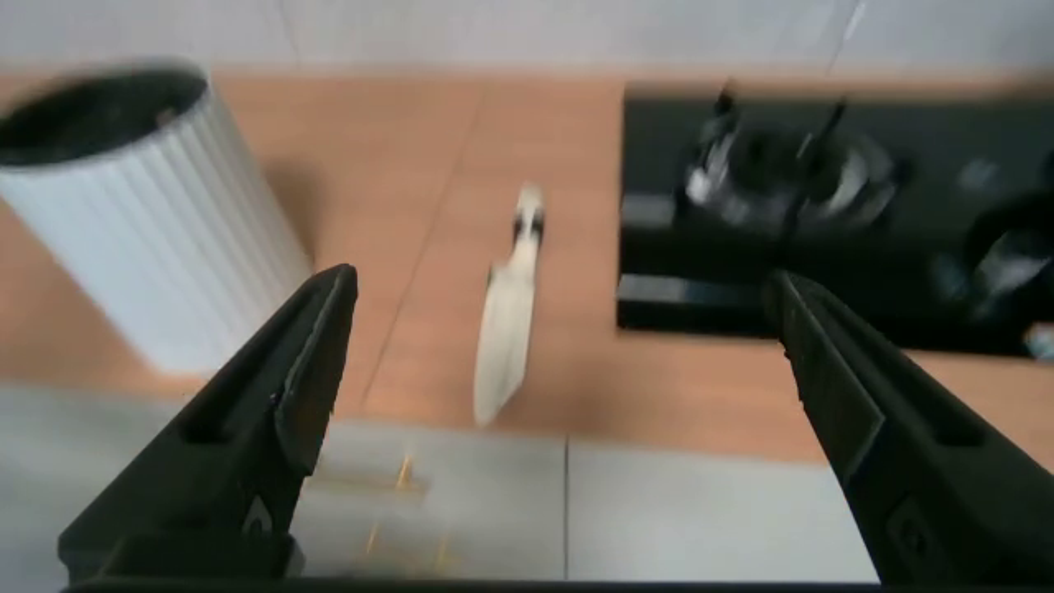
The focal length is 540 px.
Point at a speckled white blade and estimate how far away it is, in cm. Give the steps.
Pixel: (506, 322)
Opposite edges: (484, 303), (532, 310)
Span in the image = √((532 - 484)² + (310 - 303)²) = 49 px
Real span ≈ 4.1 cm
Distance = focal length × real span / span in the image = 540 × 4.1 / 49 = 45.2 cm
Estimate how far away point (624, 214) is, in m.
0.542
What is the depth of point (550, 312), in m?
0.466
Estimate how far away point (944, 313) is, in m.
0.446
